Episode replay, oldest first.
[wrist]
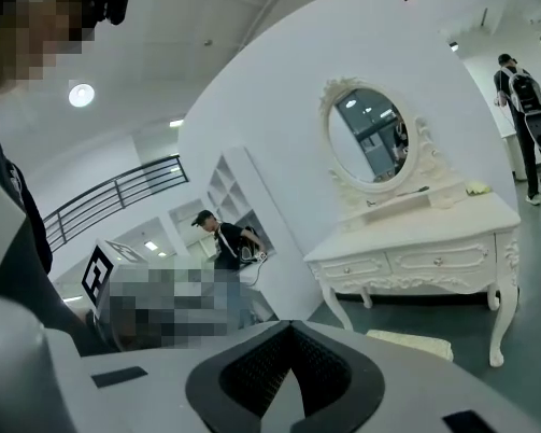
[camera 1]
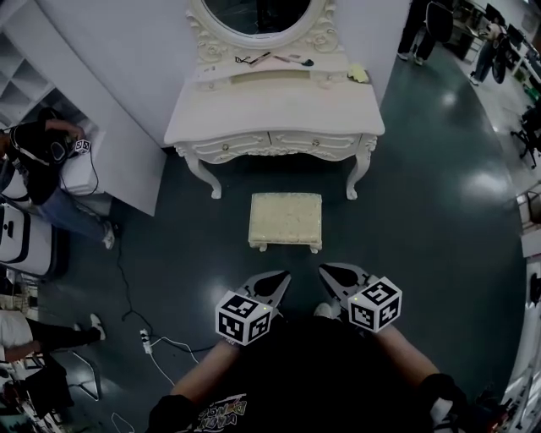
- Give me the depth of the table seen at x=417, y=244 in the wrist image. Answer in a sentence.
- In camera coordinates, the table seen at x=417, y=244 in the wrist image has a depth of 40.7 cm.
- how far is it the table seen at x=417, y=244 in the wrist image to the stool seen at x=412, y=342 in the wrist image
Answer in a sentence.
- From the table seen at x=417, y=244 in the wrist image to the stool seen at x=412, y=342 in the wrist image it is 36.1 cm.
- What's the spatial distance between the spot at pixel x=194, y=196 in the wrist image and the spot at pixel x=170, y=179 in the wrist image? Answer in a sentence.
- The distance from the spot at pixel x=194, y=196 in the wrist image to the spot at pixel x=170, y=179 in the wrist image is 63.0 cm.
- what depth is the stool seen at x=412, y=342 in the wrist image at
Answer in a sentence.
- The stool seen at x=412, y=342 in the wrist image appears at a camera distance of 32.6 cm.
